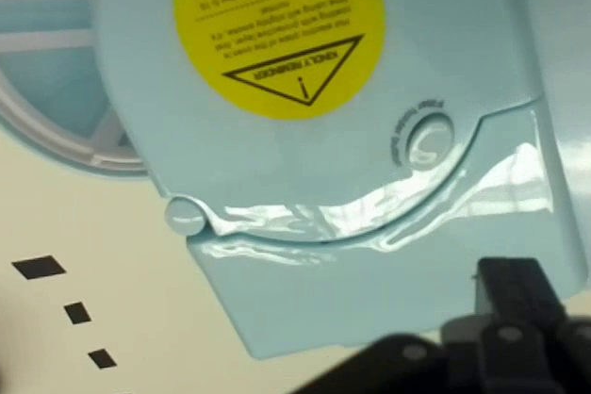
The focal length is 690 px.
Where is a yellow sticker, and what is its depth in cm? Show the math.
Position in the image: (280, 17)
Endpoints: (173, 11), (384, 11)
Size in pixels = 384 - 173 = 211 px
Real size ≈ 6.5 cm
Depth = focal length * real size / size in pixels = 690 * 6.5 / 211 = 21.3 cm
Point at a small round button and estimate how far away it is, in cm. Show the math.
Position in the image: (431, 141)
Endpoints: (411, 167), (447, 118)
Size in pixels = sqrt((447 - 411)^2 + (167 - 118)^2) = 61 px
Real size ≈ 2.0 cm
Depth = focal length * real size / size in pixels = 690 * 2.0 / 61 = 22.6 cm
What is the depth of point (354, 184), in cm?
23.7
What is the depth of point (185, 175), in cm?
24.4
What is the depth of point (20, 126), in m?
0.26
